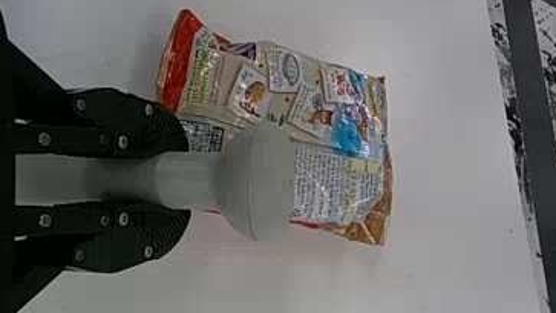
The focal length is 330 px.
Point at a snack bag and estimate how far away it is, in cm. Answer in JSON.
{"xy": [232, 85], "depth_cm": 24.6}
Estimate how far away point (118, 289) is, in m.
0.23
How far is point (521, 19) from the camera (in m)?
2.13
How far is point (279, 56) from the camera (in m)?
0.27
